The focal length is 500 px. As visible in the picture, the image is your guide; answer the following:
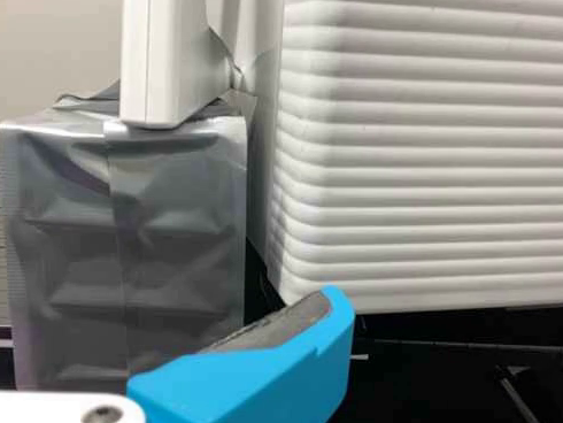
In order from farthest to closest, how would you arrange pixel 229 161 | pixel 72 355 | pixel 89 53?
1. pixel 89 53
2. pixel 72 355
3. pixel 229 161

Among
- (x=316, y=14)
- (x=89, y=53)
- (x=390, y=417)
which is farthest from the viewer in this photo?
(x=89, y=53)

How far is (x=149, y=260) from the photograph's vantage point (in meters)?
0.21

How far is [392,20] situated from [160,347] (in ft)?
0.53

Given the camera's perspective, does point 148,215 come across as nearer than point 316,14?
No

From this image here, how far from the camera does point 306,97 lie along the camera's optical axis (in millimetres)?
175

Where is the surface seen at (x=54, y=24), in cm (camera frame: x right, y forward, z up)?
(-36.6, 81.9, 30.0)

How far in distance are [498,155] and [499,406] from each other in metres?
0.21

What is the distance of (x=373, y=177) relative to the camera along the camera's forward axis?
18.9cm

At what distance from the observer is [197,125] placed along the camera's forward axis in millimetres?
189

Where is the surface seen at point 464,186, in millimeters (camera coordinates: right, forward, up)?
(70, 196, 9)

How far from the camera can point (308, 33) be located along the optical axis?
0.17 metres

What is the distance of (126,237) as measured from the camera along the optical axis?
20.3cm

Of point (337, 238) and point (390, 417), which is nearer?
point (337, 238)

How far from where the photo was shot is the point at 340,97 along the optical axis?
0.572ft

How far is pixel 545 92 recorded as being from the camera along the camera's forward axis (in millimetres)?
188

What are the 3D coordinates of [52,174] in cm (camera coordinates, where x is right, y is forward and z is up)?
(-9.0, 19.5, 1.5)

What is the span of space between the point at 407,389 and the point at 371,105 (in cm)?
23.2

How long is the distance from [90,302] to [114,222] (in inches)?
1.60

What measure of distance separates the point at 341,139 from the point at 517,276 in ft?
0.32

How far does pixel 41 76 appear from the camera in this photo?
0.85 m

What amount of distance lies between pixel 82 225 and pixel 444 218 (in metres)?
0.14
